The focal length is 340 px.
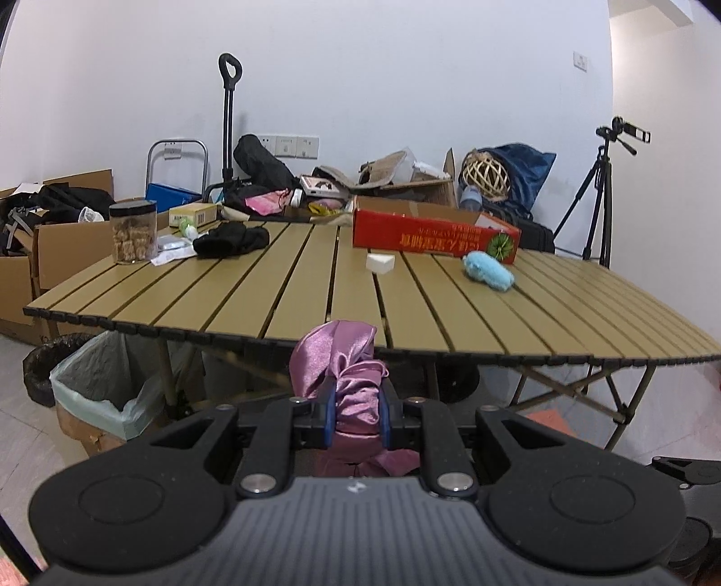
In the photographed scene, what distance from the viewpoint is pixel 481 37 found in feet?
3.449

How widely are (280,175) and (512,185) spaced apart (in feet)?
2.856

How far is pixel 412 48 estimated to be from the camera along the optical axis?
108.6 cm

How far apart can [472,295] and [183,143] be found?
1.352m

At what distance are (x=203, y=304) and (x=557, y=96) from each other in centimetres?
165.9

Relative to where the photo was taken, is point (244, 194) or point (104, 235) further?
point (244, 194)

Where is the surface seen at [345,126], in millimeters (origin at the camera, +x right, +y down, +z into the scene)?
(-50, -702, 1223)

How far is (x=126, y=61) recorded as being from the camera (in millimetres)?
975

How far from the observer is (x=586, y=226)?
4.560 feet

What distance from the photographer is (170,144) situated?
118.6 cm

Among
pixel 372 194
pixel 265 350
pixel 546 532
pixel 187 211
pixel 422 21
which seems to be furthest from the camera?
pixel 422 21

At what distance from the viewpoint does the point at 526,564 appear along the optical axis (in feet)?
0.116

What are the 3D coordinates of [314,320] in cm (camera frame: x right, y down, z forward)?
(-4.5, 1.9, 34.4)

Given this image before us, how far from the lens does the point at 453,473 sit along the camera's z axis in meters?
0.062

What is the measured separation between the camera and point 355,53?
3.583 ft

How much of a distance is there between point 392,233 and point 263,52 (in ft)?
3.625

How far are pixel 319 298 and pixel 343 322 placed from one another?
214 mm

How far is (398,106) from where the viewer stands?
119.2 cm

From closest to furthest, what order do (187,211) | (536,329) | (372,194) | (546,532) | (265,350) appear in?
(546,532), (265,350), (536,329), (187,211), (372,194)

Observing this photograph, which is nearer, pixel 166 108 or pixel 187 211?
pixel 187 211

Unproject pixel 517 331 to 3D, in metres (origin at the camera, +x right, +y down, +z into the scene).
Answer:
(0.184, 0.034, 0.360)

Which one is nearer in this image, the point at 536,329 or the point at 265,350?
the point at 265,350
